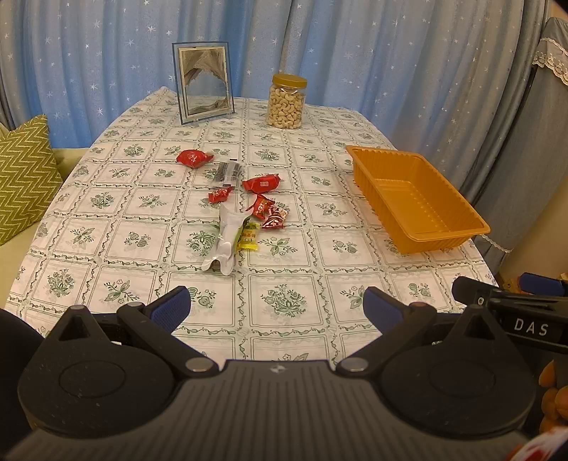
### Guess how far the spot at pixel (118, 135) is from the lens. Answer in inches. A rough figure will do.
It's roughly 22 in from the lens.

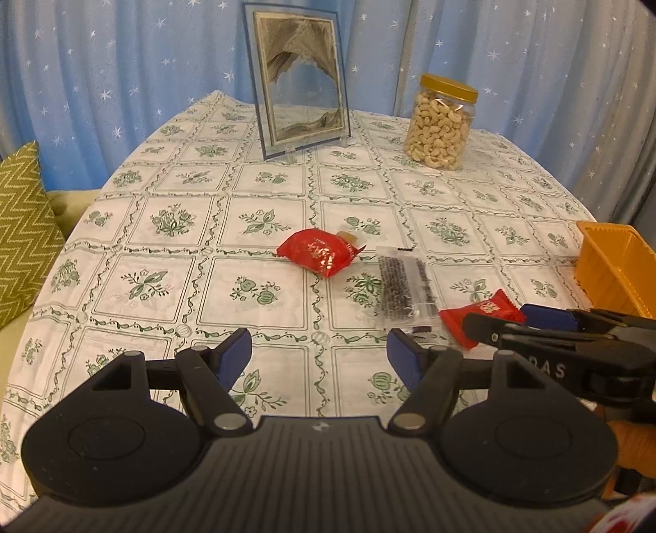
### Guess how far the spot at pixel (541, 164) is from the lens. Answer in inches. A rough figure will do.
It's roughly 31 in from the lens.

